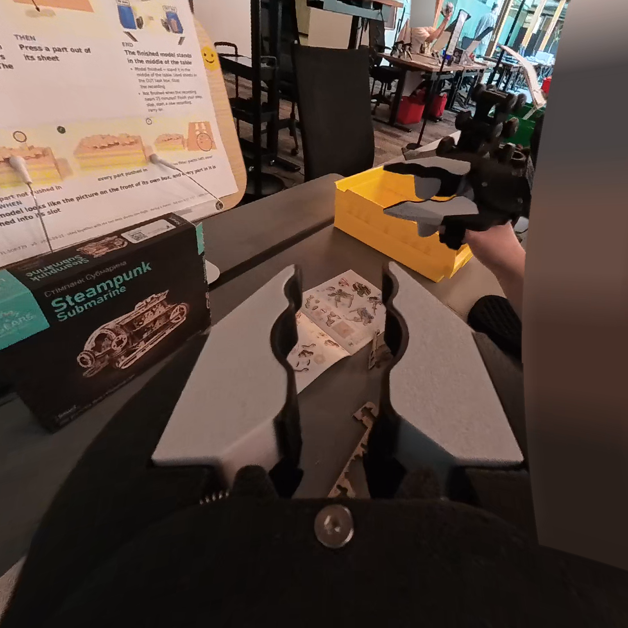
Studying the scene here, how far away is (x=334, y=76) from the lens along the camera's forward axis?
1.044 meters

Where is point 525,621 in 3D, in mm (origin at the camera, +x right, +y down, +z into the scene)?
(27, 38, 41)

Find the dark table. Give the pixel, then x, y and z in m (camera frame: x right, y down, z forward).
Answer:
(275, 243), at (-0.072, -0.143, 0.659)

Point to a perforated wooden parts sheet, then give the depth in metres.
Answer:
[355,451], 0.376 metres

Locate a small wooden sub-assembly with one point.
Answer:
(377, 349)

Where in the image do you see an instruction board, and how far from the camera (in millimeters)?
[79,73], 328 millimeters

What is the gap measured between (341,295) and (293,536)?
0.525m

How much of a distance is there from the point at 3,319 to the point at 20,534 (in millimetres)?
183

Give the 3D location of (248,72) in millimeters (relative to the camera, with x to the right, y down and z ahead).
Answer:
(-397, -1534, 2051)

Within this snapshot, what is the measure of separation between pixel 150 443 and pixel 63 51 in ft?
1.360

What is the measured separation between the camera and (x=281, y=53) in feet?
8.217

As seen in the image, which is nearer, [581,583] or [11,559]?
[581,583]

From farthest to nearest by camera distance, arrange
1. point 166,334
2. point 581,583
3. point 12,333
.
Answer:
point 166,334
point 12,333
point 581,583

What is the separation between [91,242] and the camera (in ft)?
1.034

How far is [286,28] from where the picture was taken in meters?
2.338

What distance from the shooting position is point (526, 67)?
1.596 metres

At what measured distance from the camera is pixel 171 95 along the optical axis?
0.392 m

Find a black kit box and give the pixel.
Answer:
[91, 324]

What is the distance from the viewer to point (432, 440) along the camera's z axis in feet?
0.214

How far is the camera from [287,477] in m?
0.355

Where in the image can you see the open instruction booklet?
(334, 317)

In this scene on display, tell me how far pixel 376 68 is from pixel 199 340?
5.243 meters

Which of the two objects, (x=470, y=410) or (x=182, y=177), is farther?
(x=182, y=177)
